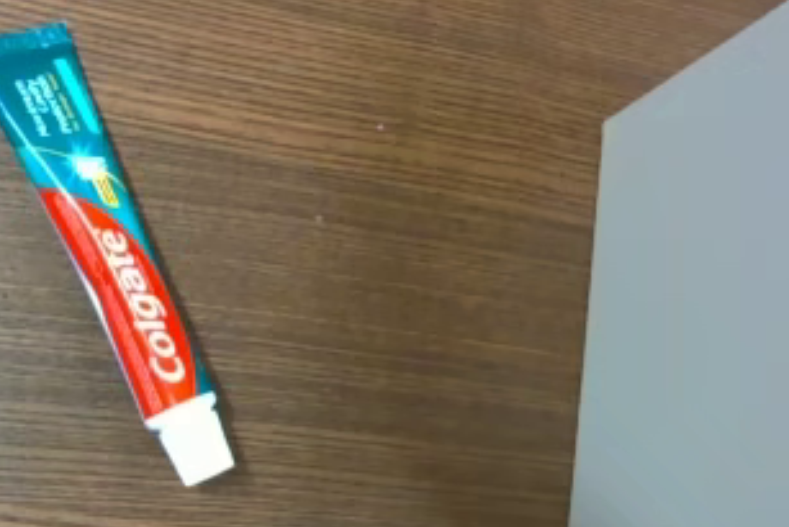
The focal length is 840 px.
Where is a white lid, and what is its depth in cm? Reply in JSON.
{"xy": [188, 425], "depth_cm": 23.6}
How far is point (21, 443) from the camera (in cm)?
24.7
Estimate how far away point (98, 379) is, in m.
0.25
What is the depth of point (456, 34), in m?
0.28
